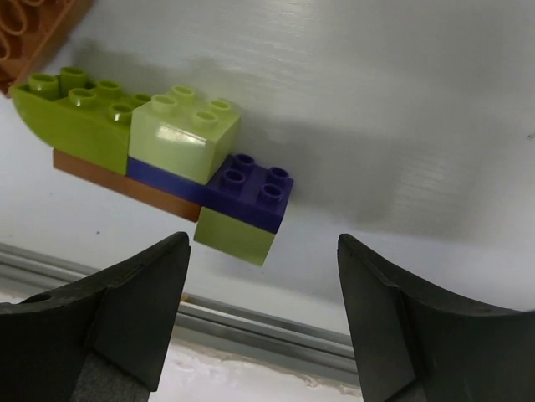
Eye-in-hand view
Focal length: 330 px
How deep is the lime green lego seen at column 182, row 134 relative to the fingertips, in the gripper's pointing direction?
0.9 cm.
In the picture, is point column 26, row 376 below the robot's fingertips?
Yes.
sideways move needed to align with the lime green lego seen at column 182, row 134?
Left 2.6 cm.
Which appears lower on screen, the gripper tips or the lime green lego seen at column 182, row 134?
The gripper tips.
